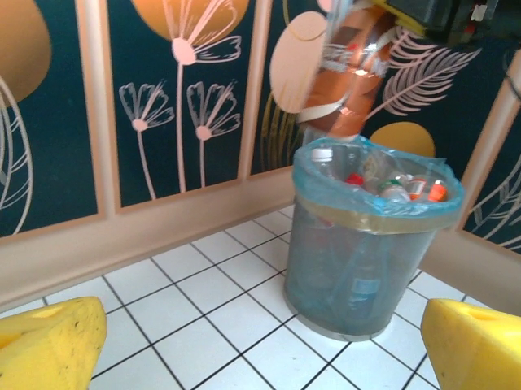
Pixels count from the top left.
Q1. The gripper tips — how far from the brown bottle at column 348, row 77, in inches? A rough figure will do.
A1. I'd put it at 9 inches.

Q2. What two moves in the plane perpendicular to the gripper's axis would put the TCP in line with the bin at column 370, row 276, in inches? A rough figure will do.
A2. Go 7 inches right and 10 inches down.

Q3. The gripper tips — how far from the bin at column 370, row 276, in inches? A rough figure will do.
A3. I'd put it at 17 inches.

